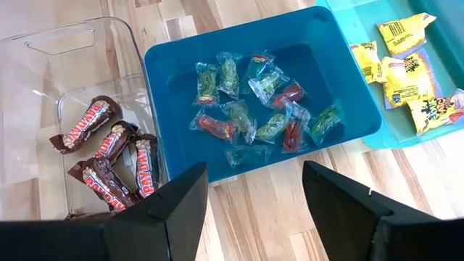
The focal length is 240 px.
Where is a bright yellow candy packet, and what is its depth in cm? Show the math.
Pixel: (403, 32)
Opposite edges: (406, 18), (414, 50)
Span in pixels = sqrt((414 - 406)^2 + (50 - 18)^2) = 33 px
Real span: about 5.2 cm
Depth = focal length * real span / span in pixels = 240 * 5.2 / 33 = 37.8 cm
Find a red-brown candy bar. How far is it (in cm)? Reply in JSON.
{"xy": [104, 109], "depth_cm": 32.0}
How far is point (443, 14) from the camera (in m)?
0.35
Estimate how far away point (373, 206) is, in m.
0.06
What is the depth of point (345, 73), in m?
0.31
